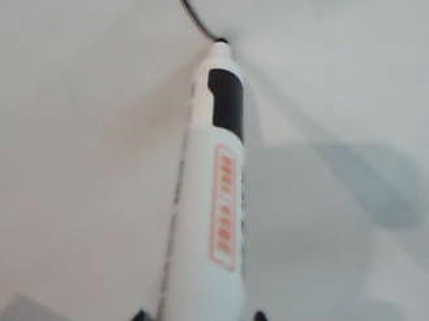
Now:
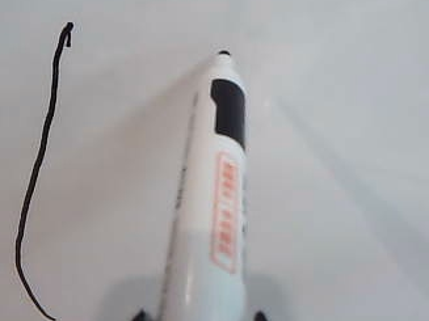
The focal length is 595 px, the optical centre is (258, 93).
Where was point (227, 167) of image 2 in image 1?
moved
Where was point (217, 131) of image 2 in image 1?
moved
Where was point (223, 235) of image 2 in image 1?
moved
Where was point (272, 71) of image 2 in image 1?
out of view
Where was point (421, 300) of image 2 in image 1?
out of view
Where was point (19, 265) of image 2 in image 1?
out of view
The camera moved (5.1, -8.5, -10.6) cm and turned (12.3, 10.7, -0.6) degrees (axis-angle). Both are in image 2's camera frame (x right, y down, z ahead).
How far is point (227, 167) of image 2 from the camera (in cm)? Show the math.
Same point in image 1: it moved, so can't triangulate
Depth ≈ 13.5 cm
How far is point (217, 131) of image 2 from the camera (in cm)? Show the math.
Same point in image 1: it moved, so can't triangulate
Depth ≈ 14.6 cm
